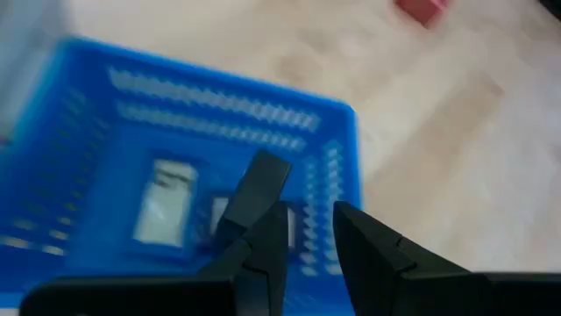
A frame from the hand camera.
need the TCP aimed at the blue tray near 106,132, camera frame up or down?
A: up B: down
A
